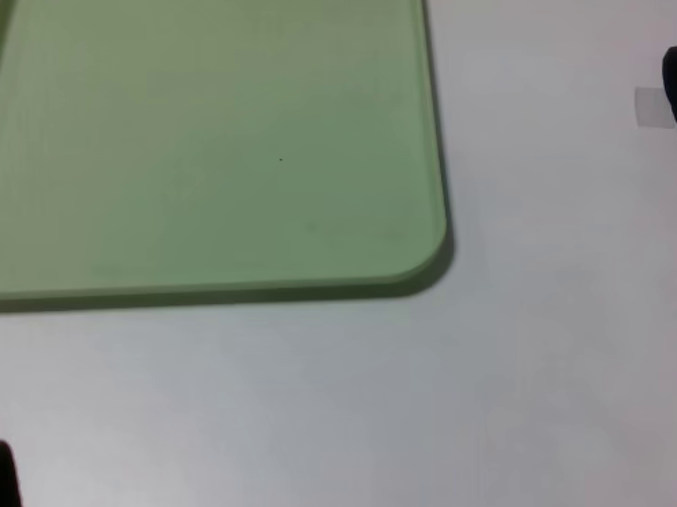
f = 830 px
[request] Tell me how far into the scene the tray at x=199, y=118 sits, measured from the camera.
[reply] 18.0 inches
[request] depth from camera for the surface at x=621, y=136
[reply] 17.3 inches
[request] Is the surface at x=605, y=211 farther from the camera than the surface at x=330, y=426, or is it the other way around?
[reply] the surface at x=605, y=211
[request] How far does the camera sit from the surface at x=650, y=114?
[reply] 17.6 inches
[request] At what distance from the camera does the surface at x=346, y=21 appear?
[reply] 19.5 inches
[request] Depth to the surface at x=289, y=134, please.
[reply] 17.7 inches
